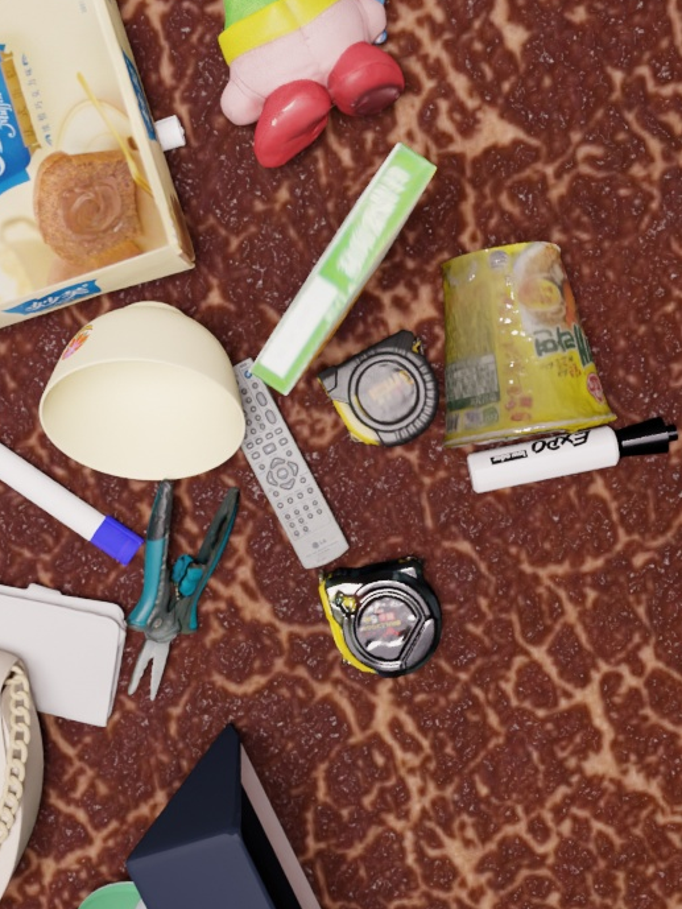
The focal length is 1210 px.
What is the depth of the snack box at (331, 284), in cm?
66.0
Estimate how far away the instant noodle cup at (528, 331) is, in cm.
70.4
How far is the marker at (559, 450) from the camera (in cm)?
73.9
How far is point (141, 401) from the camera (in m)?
0.68
